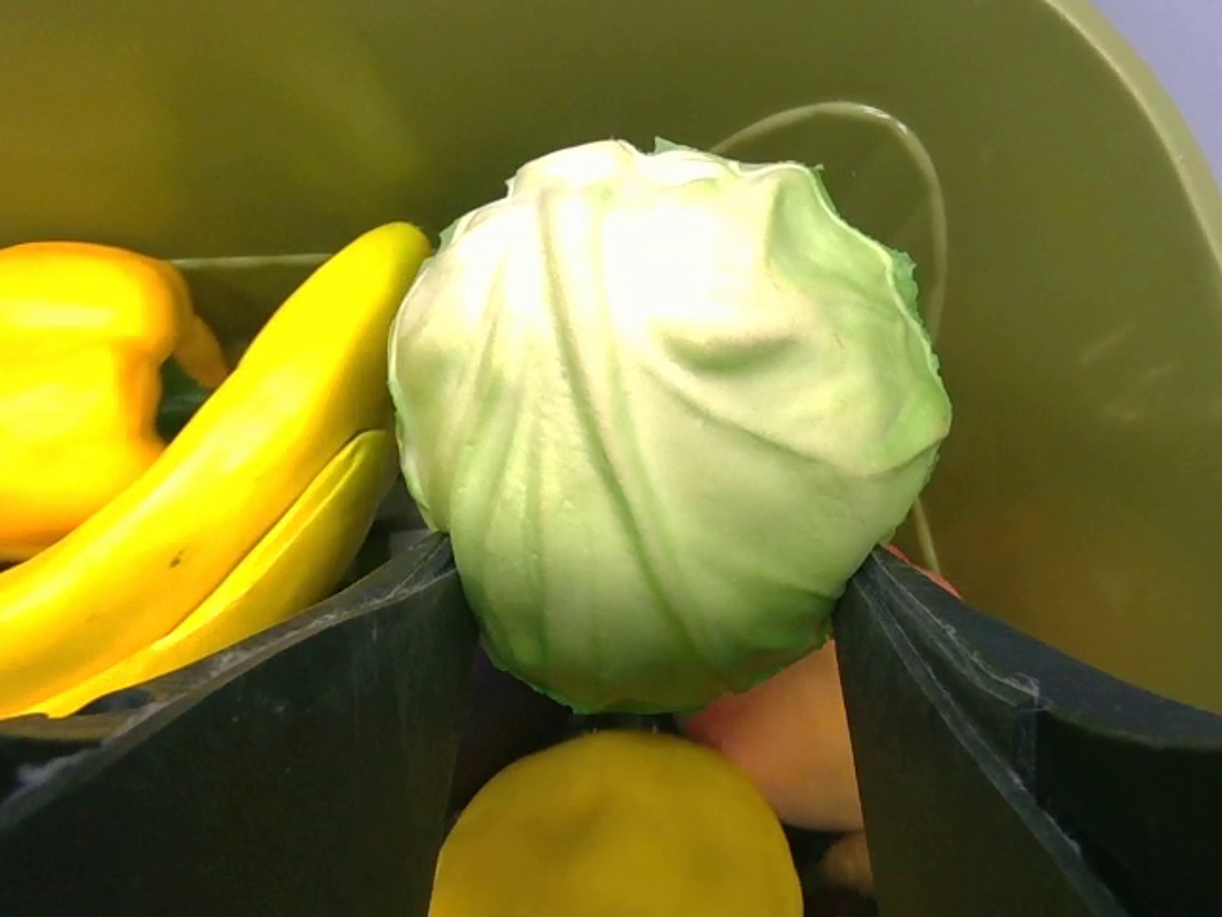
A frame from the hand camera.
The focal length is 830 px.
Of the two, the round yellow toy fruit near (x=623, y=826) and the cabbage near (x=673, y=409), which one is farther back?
the round yellow toy fruit

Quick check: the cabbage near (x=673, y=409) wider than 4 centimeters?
yes

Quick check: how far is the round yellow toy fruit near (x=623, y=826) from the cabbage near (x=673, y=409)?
Around 8.6 centimeters.

